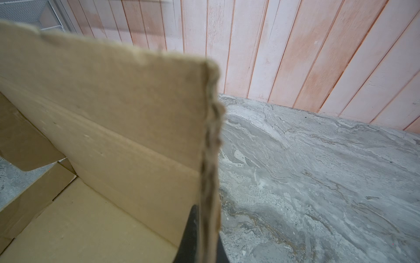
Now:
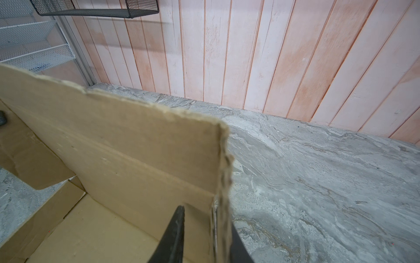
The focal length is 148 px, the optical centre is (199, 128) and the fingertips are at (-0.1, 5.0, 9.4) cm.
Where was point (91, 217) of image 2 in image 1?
[82, 200]
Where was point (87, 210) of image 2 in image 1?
[77, 194]
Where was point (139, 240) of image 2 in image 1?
[129, 227]
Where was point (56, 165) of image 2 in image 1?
[44, 145]
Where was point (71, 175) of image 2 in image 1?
[61, 157]
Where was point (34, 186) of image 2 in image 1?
[21, 167]
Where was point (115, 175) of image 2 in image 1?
[100, 155]
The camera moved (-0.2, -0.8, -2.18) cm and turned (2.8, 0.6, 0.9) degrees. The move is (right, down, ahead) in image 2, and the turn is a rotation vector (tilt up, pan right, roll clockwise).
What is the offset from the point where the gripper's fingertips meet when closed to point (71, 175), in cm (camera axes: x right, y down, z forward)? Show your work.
In image 1: (61, 157)
Lens distortion: small
Without the rotation = (61, 157) rotated by (-2.8, -0.6, -0.9) degrees = (57, 167)
Shift in x = 57 - 71 = -14 px
Pixels from centre = 57 - 199 = -142 px
Depth = (focal length × move right - pixels from centre × move ahead) / shift = (148 × (-0.2) - (-142) × (-2.18)) / (-14) = (-29.6 - 309.56) / (-14) = -339.16 / (-14) = 24.2 cm
Right of the camera ≈ -21.0 cm
Down from the camera ≈ 7.3 cm
Offset = (right, down, depth) - fingertips = (-21.0, 7.3, 24.2) - (-0.1, 5.0, 9.4) = (-20.9, 2.3, 14.8) cm
Is that point where the fingertips would close? no
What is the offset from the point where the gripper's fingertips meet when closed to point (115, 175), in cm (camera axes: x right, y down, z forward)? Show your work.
In image 1: (100, 155)
Lens distortion: small
Without the rotation = (100, 155) rotated by (-2.8, -0.6, -0.9) degrees = (97, 164)
Shift in x = 97 - 115 = -18 px
Pixels from centre = 97 - 199 = -102 px
Depth = (focal length × move right - pixels from centre × move ahead) / shift = (148 × (-0.2) - (-102) × (-2.18)) / (-18) = (-29.6 - 222.36) / (-18) = -251.96 / (-18) = 14.0 cm
Right of the camera ≈ -8.0 cm
Down from the camera ≈ 4.1 cm
Offset = (right, down, depth) - fingertips = (-8.0, 4.1, 14.0) - (-0.1, 5.0, 9.4) = (-7.9, -0.9, 4.6) cm
Is that point where the fingertips would close? no
